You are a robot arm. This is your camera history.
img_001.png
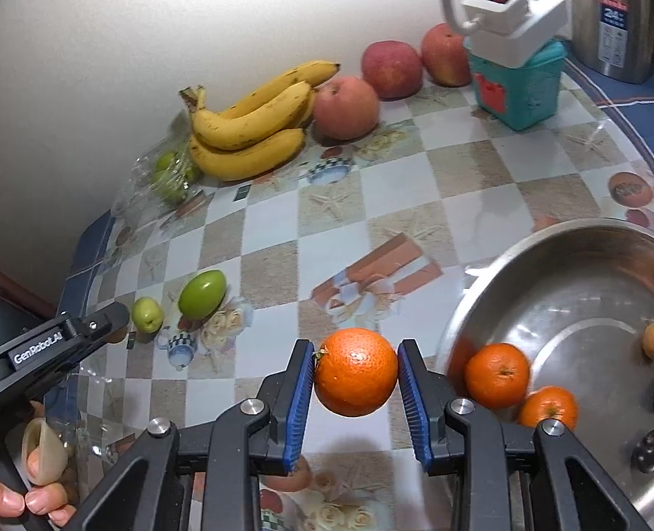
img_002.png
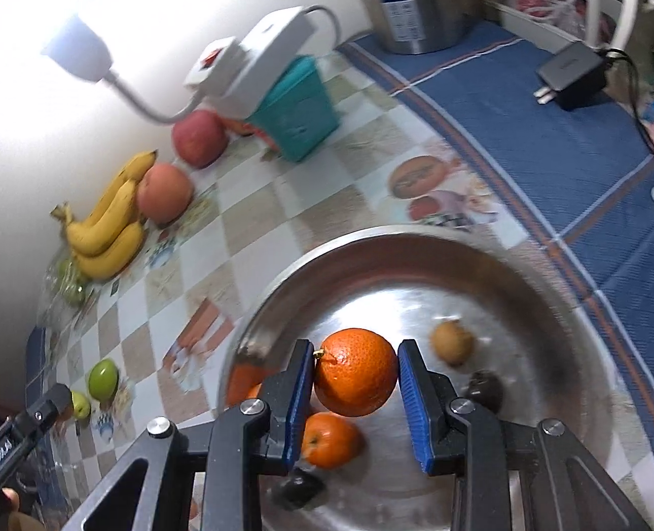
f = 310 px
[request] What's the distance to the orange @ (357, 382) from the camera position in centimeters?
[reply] Around 10.6cm.
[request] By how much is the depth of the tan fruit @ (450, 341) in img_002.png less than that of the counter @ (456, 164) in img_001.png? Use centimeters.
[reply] 8.9cm.
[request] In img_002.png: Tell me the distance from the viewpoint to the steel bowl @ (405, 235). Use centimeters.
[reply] Around 18.6cm.
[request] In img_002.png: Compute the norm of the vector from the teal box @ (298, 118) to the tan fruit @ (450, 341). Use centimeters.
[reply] Around 22.6cm.
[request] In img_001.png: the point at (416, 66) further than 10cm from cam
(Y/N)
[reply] Y.
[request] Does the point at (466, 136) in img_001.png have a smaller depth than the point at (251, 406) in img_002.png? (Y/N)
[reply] N.
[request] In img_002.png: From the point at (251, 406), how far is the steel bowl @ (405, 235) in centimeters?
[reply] Around 14.1cm.
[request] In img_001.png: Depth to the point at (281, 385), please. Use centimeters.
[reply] Around 9.2cm.
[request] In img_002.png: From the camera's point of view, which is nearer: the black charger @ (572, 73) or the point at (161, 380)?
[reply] The black charger @ (572, 73).
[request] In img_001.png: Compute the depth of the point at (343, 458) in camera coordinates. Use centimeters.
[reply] Around 18.5cm.
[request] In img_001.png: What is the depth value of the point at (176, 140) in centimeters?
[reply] Around 45.2cm.
